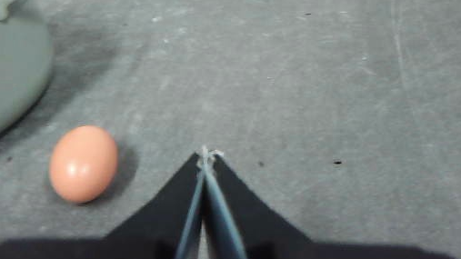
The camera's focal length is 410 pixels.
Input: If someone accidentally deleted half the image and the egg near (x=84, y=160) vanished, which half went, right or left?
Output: left
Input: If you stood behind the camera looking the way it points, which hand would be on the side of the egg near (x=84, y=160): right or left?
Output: left
